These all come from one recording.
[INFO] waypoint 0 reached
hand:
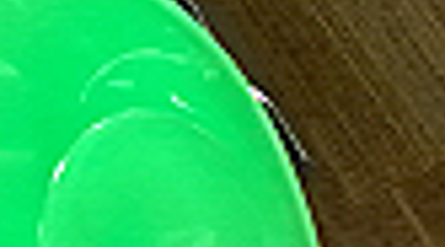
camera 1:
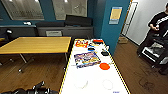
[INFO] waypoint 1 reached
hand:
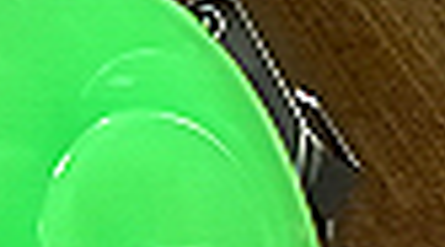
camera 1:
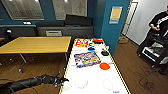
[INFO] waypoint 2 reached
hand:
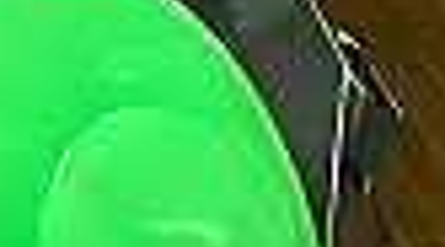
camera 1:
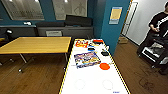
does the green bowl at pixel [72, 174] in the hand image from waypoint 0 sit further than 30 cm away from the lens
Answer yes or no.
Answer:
no
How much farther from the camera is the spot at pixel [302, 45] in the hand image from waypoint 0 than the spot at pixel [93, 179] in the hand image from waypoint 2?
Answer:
70.9 cm
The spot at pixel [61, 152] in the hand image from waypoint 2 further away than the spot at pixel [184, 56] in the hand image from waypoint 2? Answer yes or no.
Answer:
yes
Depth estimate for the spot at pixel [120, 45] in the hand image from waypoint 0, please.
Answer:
about 17.5 cm
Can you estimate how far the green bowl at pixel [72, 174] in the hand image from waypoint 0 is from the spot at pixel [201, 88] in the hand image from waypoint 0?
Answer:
about 7.4 cm
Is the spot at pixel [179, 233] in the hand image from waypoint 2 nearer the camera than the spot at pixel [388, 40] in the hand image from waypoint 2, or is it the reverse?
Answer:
the spot at pixel [179, 233] in the hand image from waypoint 2
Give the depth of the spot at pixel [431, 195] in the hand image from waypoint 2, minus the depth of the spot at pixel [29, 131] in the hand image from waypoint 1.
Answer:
57.9 cm
